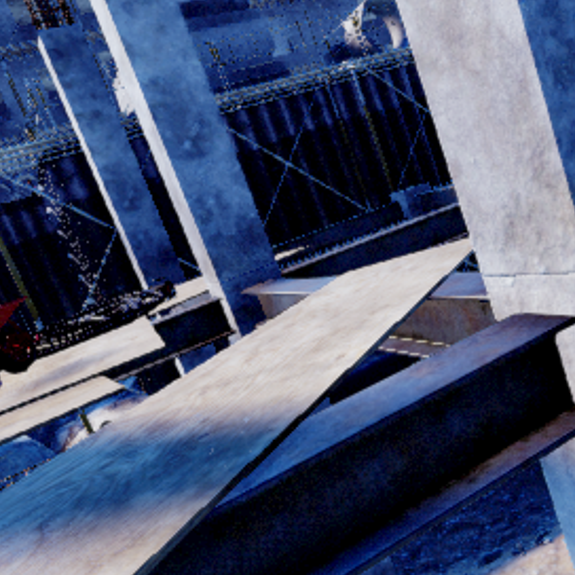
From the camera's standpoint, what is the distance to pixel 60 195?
15677 millimetres

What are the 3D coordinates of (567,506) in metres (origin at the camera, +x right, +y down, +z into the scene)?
(1.15, 0.90, 2.57)

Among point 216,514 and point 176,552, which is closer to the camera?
point 216,514

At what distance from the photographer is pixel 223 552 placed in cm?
190

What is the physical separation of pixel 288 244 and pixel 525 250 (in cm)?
1030

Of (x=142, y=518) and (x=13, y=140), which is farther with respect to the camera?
(x=13, y=140)

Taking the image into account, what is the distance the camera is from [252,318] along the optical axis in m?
6.83

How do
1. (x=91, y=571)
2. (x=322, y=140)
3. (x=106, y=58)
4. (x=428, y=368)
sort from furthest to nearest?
(x=106, y=58) > (x=322, y=140) > (x=428, y=368) > (x=91, y=571)

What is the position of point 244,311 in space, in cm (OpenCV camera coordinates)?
(-37, 25, 680)

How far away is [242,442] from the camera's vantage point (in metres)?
2.09

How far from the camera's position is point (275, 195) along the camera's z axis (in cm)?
1672

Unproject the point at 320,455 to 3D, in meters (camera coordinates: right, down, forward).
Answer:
(0.10, 0.46, 1.83)

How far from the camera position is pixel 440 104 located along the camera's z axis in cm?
241

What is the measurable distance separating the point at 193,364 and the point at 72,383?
7.55 m

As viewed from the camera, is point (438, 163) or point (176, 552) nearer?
point (176, 552)

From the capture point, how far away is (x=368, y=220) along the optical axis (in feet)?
42.7

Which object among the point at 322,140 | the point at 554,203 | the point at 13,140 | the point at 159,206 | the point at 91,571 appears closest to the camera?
the point at 91,571

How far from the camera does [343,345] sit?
9.33 feet

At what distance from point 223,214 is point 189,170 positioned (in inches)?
19.7

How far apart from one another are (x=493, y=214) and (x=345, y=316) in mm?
1265

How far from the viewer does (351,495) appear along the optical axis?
2.02m

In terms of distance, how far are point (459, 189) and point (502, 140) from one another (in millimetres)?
346

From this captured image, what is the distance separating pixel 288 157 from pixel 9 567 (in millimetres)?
15714
